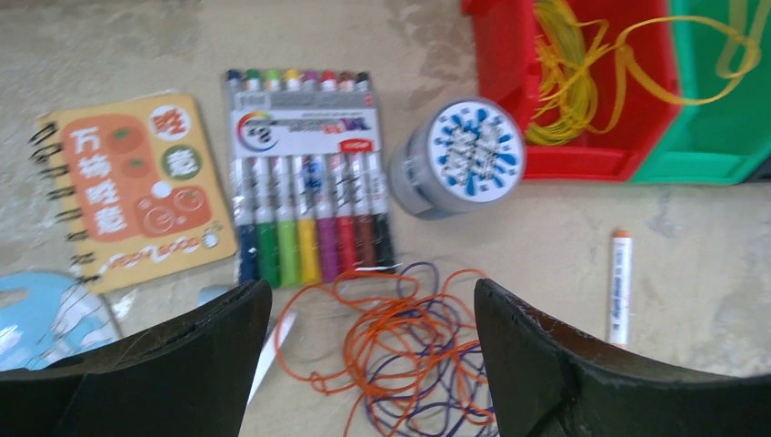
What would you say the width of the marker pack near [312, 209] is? Probably around 9.6 centimeters.
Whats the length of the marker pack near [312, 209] 13.9 centimeters, roughly.
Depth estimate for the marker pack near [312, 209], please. I'd say 25.0 centimeters.
